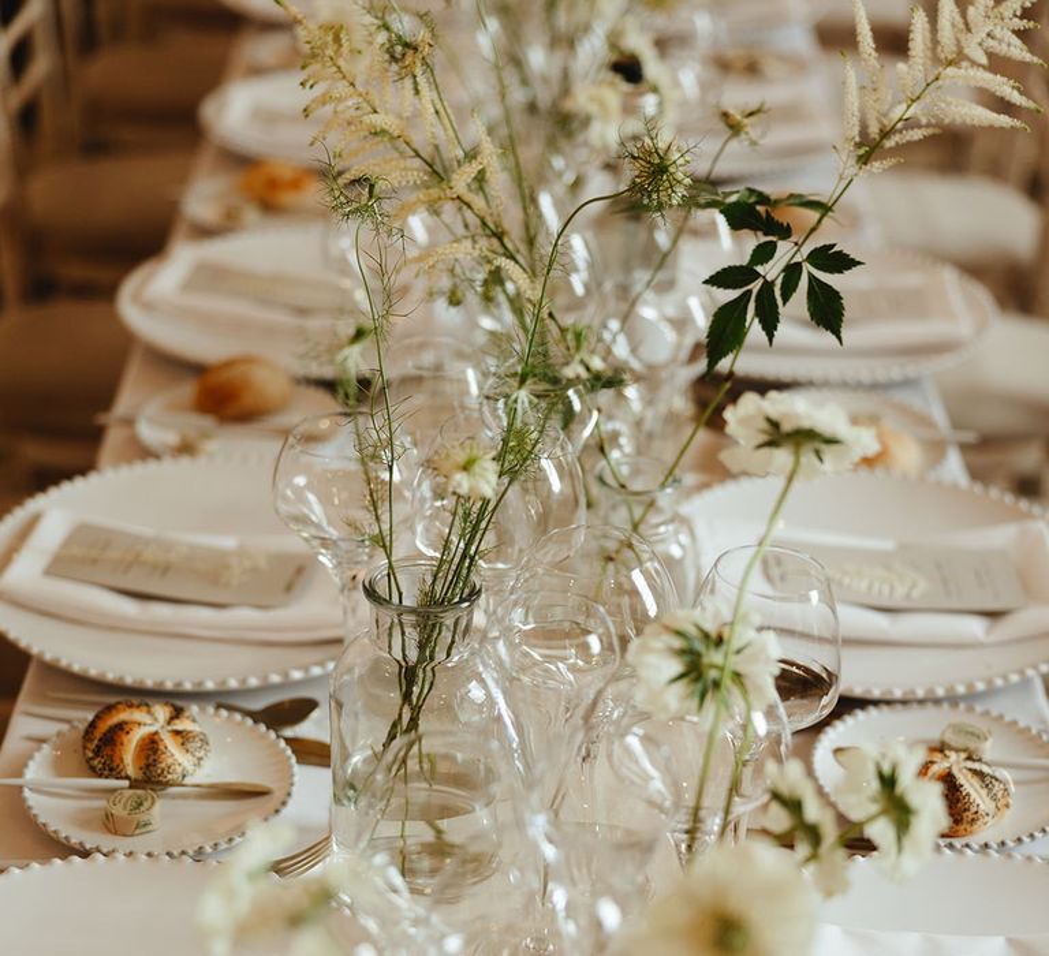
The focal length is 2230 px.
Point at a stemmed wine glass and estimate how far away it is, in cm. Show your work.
Location: (332, 493)
Opposite edges: (318, 415), (344, 612)
Apparent span = sqrt((344 - 318)^2 + (612 - 415)^2) = 199 px
Physical span: about 12.7 cm
Distance from the camera = focal length * physical span / apparent span = 2230 * 12.7 / 199 = 142.3 cm
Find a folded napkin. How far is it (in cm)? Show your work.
Location: (249, 286)
Opposite edges: (145, 286), (344, 288)
Apparent span = sqrt((344 - 145)^2 + (288 - 286)^2) = 199 px
Physical span: about 18.3 cm
Distance from the camera = focal length * physical span / apparent span = 2230 * 18.3 / 199 = 205.1 cm
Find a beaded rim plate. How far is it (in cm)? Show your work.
Location: (175, 805)
Opposite edges: (28, 807), (292, 775)
Apparent span = sqrt((292 - 28)^2 + (807 - 775)^2) = 266 px
Physical span: about 16.2 cm
Distance from the camera = focal length * physical span / apparent span = 2230 * 16.2 / 266 = 135.8 cm
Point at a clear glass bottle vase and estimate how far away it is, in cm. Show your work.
Location: (402, 706)
Opposite edges: (410, 559), (415, 892)
Apparent span = sqrt((415 - 410)^2 + (892 - 559)^2) = 333 px
Physical span: about 18.3 cm
Distance from the camera = focal length * physical span / apparent span = 2230 * 18.3 / 333 = 122.5 cm
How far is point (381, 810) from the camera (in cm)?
122.6
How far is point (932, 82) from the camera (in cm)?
120.8
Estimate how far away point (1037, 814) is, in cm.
137.2
